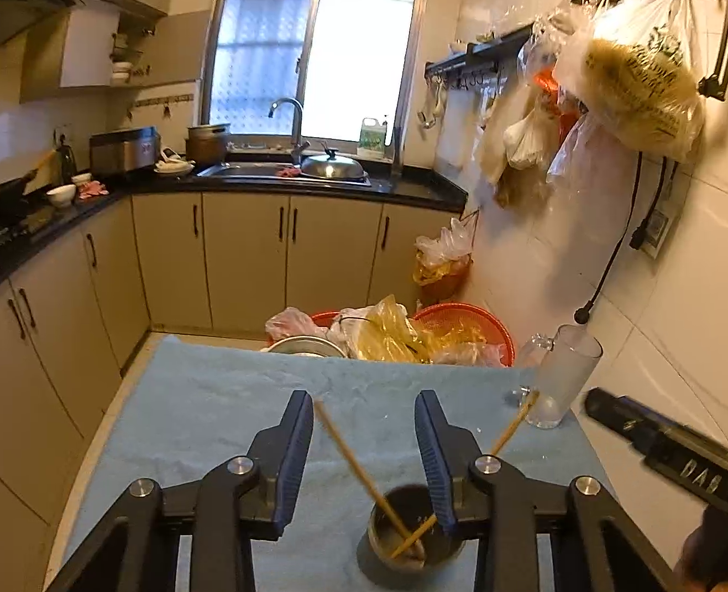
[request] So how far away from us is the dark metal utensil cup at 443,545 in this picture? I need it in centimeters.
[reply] 21.6 cm
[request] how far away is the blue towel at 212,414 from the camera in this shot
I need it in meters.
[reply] 0.391 m
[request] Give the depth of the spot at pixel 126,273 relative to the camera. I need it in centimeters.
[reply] 121.6 cm
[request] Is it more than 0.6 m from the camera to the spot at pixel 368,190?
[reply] yes
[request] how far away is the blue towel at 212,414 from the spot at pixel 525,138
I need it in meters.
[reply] 0.895 m
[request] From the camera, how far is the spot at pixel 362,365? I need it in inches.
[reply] 20.7 in
